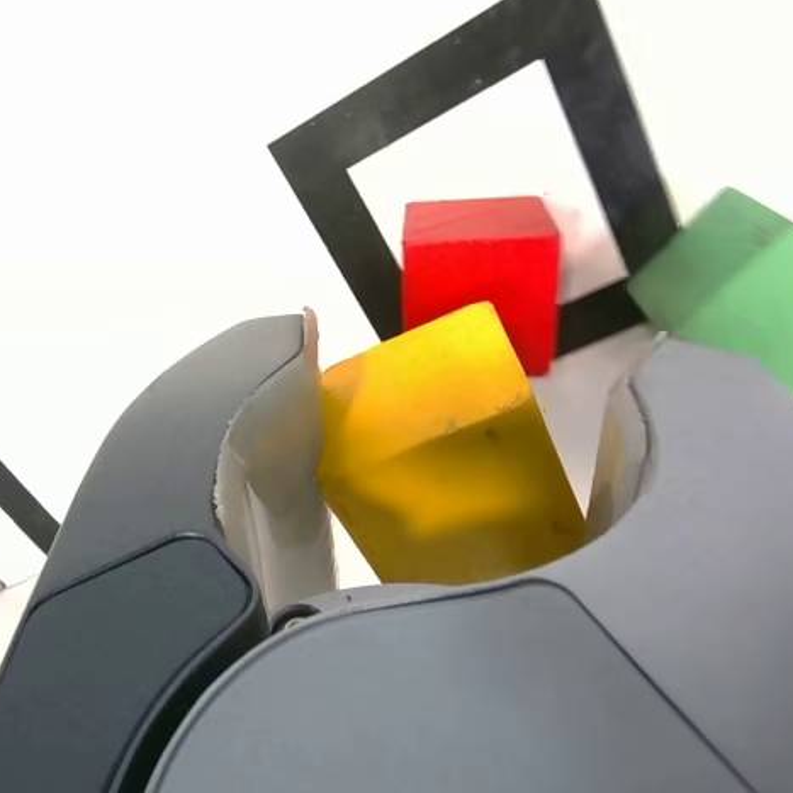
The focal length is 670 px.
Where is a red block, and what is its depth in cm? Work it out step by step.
Position in the image: (483, 284)
Opposite edges: (403, 286), (559, 286)
Span in the image = 559 - 403 = 156 px
True span: about 4.0 cm
Depth = focal length * true span / span in the image = 670 * 4.0 / 156 = 17.2 cm
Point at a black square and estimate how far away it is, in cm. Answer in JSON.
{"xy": [411, 97], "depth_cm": 18.9}
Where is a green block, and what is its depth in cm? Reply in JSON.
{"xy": [751, 284], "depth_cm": 16.2}
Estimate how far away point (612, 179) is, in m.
0.192
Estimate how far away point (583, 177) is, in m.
0.193
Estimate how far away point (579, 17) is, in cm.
17.4
